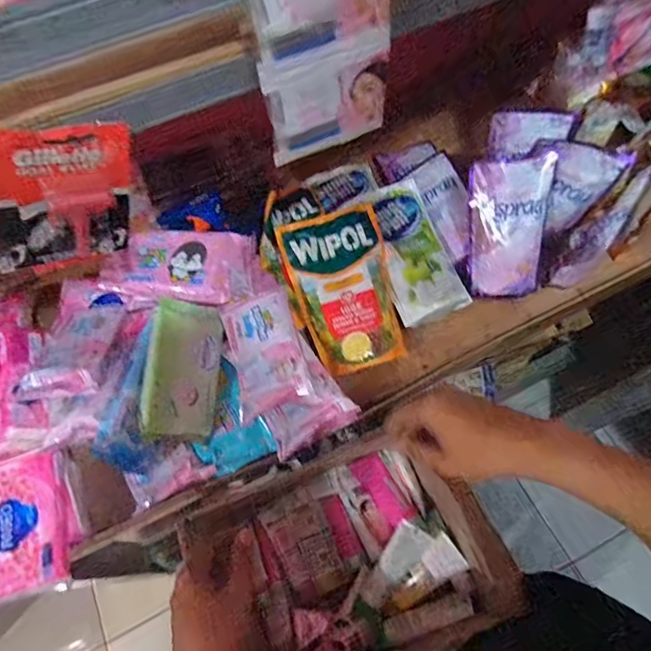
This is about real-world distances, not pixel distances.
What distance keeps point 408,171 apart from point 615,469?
576 mm

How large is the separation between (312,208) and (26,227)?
431 mm

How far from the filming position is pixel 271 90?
0.361 m

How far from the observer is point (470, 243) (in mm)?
689

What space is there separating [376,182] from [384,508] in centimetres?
55.3

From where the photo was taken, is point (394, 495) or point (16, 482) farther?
point (394, 495)

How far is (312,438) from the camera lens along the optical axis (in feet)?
1.958

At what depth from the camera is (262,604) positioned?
2.491ft

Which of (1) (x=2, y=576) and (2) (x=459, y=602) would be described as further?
(2) (x=459, y=602)

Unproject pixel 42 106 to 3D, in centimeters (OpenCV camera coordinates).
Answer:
(-19.8, -15.4, 32.8)

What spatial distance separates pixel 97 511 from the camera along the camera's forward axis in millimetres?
973

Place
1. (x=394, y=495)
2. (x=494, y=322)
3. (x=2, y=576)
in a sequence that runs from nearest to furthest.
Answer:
(x=2, y=576) < (x=494, y=322) < (x=394, y=495)

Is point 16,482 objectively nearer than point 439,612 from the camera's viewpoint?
Yes

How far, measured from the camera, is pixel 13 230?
1.275 ft

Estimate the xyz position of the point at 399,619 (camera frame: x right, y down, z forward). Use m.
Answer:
(0.114, 0.450, 0.715)

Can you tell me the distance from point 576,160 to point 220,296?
0.498m

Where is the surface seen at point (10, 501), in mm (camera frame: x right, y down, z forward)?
(-379, 212, 563)

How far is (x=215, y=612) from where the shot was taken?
0.736 metres

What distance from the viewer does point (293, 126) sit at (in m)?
0.395

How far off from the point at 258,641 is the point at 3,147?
753 mm

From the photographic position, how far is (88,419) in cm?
55.8

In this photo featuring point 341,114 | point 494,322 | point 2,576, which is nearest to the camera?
point 341,114

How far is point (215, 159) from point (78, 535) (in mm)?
564
